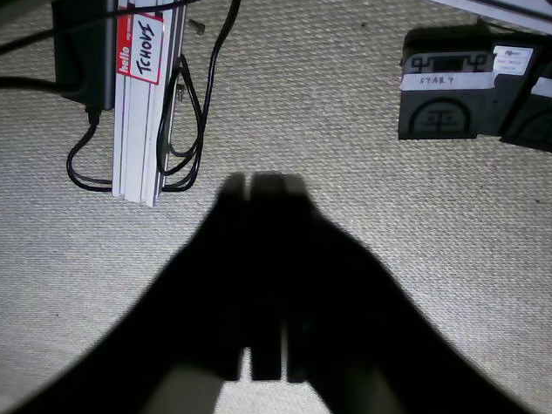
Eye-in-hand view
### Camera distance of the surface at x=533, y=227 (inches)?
26.3

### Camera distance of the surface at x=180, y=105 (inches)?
25.2

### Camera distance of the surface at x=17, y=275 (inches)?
35.5

